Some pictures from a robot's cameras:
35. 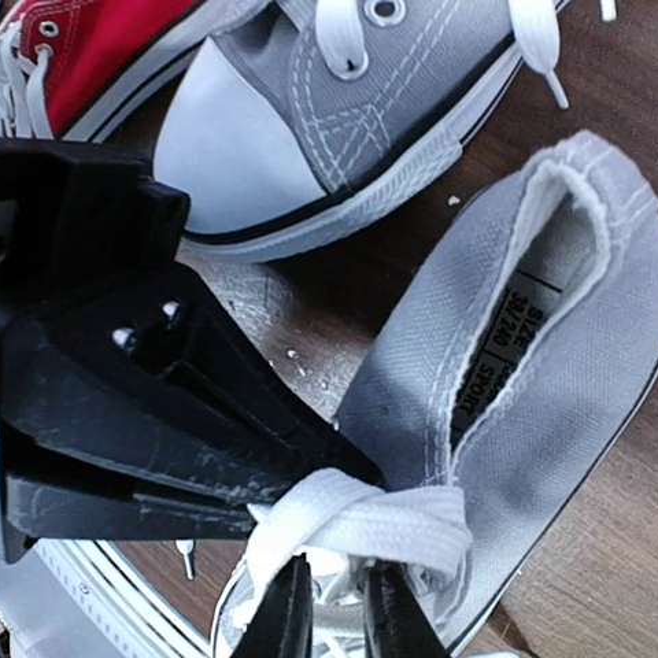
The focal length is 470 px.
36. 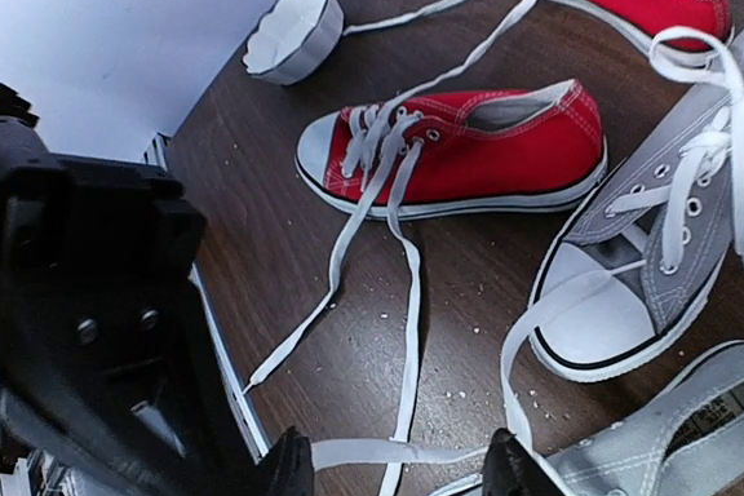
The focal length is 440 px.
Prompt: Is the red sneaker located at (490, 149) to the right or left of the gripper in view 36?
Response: right

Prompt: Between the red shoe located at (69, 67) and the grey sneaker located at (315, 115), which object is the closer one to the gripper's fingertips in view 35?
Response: the grey sneaker

